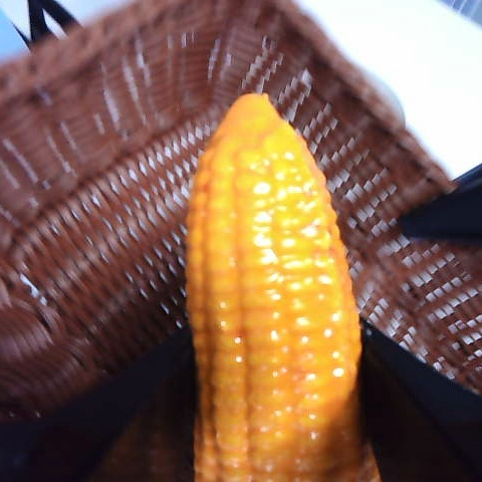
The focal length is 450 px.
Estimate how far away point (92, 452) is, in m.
0.07
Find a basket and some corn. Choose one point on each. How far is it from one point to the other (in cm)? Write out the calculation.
Basket: pixel (78, 222), depth: about 23.2 cm
Corn: pixel (271, 301), depth: about 10.2 cm
Difference in the image plane: about 10.2 cm
Depth difference = 23.2 - 10.2 = 13.0 cm
Total distance = sqrt(difference in the image plane^2 + depth difference^2) = sqrt(10.2^2 + 13.0^2) = 16.5 cm
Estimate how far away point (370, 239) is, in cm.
26.0
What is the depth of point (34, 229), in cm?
22.6
